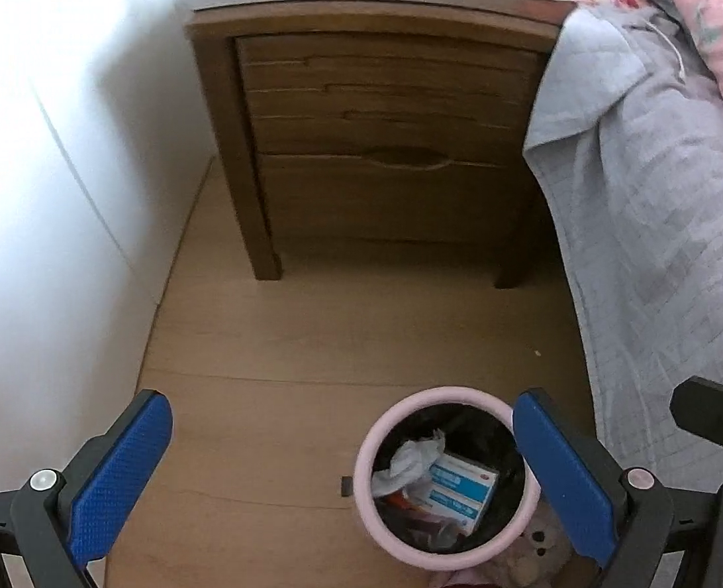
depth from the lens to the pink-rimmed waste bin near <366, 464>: 13.5 in
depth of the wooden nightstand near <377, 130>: 17.6 in
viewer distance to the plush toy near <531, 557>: 16.0 in
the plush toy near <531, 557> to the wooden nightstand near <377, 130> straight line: 22.1 in
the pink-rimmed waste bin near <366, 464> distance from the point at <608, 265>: 12.4 in
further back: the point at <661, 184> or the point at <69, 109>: the point at <69, 109>
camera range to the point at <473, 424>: 16.0 in
